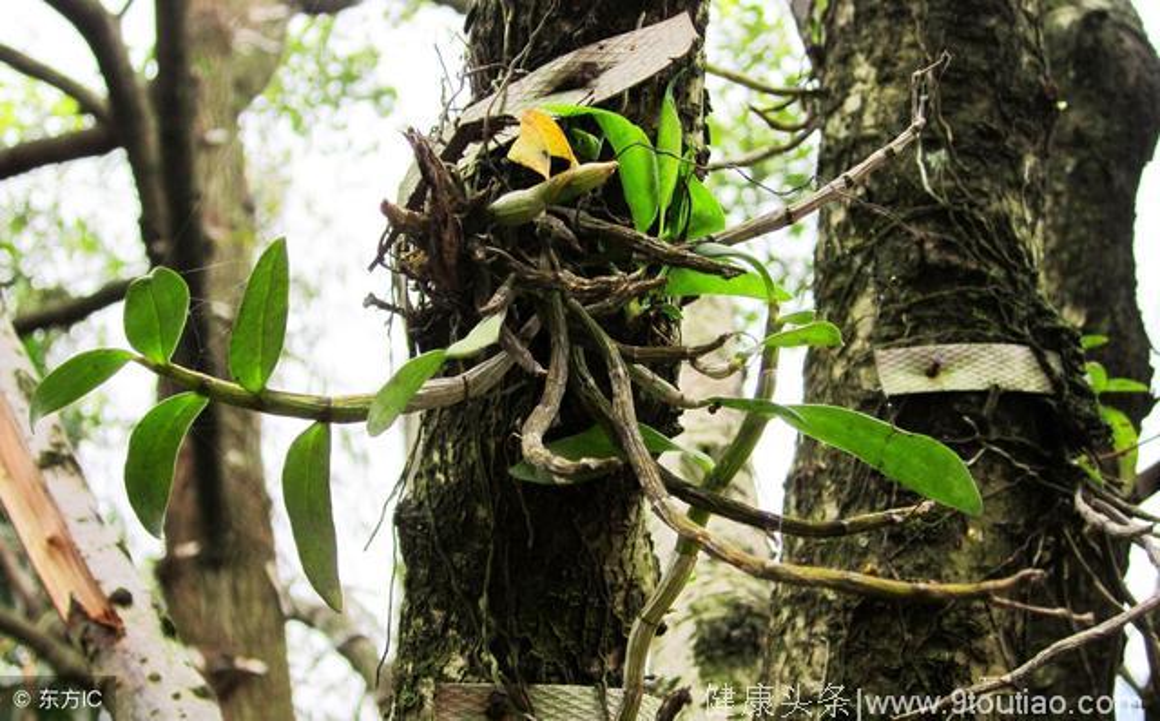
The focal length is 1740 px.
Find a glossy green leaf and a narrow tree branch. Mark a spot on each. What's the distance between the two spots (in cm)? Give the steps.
Glossy green leaf: pixel (881, 450), depth ≈ 79.7 cm
Narrow tree branch: pixel (69, 308), depth ≈ 166.7 cm
Difference across the image ≈ 63.4 cm
Depth difference = 166.7 − 79.7 = 87.0 cm
Distance = √(difference across the image² + depth difference²) = √(63.4² + 87.0²) = 107.7 cm
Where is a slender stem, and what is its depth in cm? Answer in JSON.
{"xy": [334, 404], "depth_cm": 78.1}
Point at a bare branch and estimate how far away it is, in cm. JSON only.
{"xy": [782, 520], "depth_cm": 75.9}
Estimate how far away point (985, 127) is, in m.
1.270
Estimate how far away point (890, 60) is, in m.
1.339
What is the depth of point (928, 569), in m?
1.123
